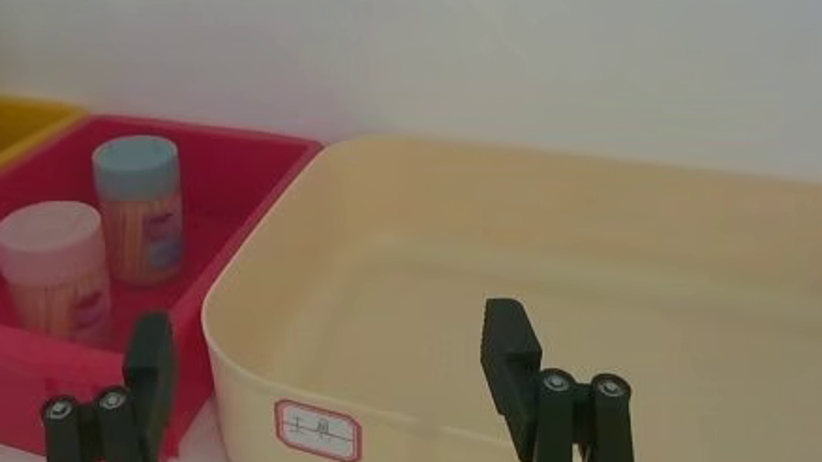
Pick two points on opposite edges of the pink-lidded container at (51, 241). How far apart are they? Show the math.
Physical size ≈ 4.5 cm
Edge pixels: (6, 282), (105, 269)
Apparent size = √((105 - 6)² + (282 - 269)²) = 100 px
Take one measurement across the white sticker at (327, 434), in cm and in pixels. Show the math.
Physical size ≈ 3.1 cm
Edge pixels: (276, 421), (361, 443)
Apparent size = √((361 - 276)² + (443 - 421)²) = 88 px
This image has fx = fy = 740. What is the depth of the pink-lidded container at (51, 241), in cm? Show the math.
Distance from the camera = focal length × physical size / apparent size = 740 × 4.5 / 100 = 33.3 cm
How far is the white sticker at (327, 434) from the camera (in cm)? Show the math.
Distance from the camera = focal length × physical size / apparent size = 740 × 3.1 / 88 = 26.1 cm
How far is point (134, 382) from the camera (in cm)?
15.5
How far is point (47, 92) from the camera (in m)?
0.55
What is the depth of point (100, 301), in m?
0.36
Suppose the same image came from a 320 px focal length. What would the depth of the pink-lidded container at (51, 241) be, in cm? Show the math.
Distance from the camera = focal length × physical size / apparent size = 320 × 4.5 / 100 = 14.4 cm
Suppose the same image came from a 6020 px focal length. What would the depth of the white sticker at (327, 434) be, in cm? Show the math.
Distance from the camera = focal length × physical size / apparent size = 6020 × 3.1 / 88 = 212.1 cm
